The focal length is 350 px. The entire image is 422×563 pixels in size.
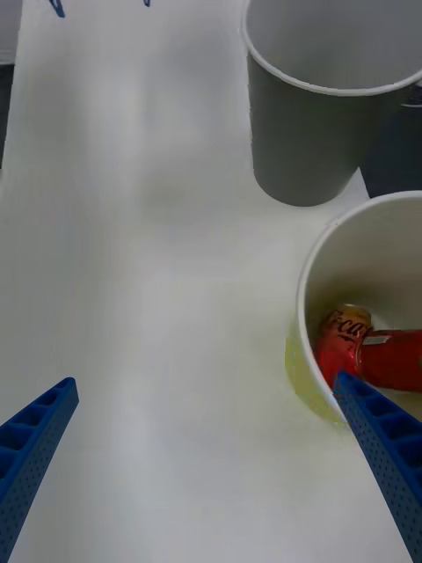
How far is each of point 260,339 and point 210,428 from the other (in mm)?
136

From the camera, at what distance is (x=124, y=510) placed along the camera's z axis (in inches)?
16.27

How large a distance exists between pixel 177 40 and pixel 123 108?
0.698ft

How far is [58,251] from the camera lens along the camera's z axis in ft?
1.79

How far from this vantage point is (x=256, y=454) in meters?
0.43

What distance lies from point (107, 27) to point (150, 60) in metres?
0.15

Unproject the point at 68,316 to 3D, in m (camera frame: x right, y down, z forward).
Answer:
(-0.204, 0.047, 0.505)

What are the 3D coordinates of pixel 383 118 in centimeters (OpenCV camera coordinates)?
(19.6, -18.4, 37.9)

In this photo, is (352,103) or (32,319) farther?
(32,319)

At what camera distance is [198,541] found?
1.318 ft

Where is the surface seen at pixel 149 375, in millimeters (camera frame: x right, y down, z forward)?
(-80, 124, 472)

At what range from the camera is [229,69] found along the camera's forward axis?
0.68 m

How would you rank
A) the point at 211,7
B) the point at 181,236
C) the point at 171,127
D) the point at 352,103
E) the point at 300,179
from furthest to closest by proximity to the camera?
1. the point at 211,7
2. the point at 171,127
3. the point at 181,236
4. the point at 300,179
5. the point at 352,103

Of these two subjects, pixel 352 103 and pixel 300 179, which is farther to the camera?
pixel 300 179

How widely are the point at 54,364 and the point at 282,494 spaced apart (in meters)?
0.34

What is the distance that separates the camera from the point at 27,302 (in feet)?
1.70

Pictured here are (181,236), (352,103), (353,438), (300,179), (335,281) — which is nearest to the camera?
(352,103)

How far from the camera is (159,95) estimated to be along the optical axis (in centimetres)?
66.5

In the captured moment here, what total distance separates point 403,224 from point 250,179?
325 mm

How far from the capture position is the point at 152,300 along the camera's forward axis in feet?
1.68

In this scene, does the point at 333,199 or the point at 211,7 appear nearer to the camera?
the point at 333,199

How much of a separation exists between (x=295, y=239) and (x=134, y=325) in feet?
0.91

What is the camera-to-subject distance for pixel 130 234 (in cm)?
55.3
